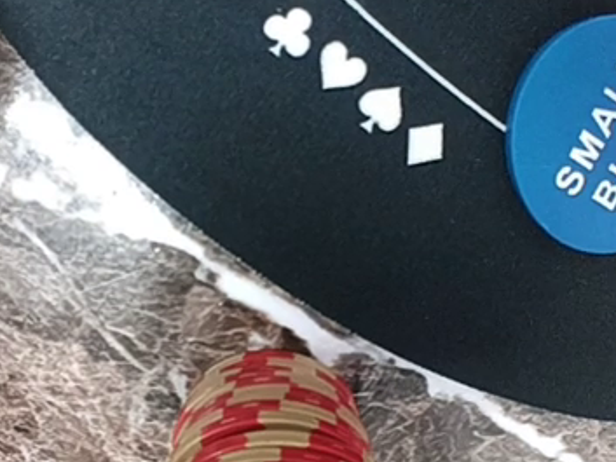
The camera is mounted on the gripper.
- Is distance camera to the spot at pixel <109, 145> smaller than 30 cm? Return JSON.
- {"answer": true}
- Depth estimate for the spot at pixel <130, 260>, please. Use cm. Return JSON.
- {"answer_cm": 11.7}
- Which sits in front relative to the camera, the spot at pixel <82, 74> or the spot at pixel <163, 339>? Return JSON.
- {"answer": "spot at pixel <82, 74>"}
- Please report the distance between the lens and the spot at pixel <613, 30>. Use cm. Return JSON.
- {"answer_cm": 10.1}
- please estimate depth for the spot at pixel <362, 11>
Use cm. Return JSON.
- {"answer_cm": 10.1}
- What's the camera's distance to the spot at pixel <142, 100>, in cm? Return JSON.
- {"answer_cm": 10.4}
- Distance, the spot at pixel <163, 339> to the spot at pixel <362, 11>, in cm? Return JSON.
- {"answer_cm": 7.7}
